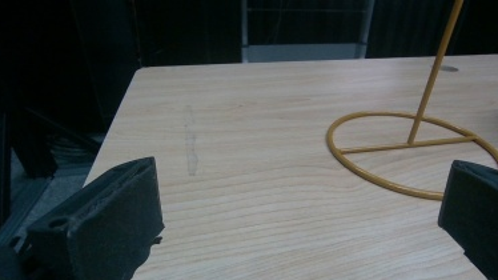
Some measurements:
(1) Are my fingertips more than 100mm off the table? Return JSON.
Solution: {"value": false}
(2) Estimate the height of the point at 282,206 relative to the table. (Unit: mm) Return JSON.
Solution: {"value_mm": 0}
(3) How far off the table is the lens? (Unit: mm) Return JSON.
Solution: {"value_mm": 137}
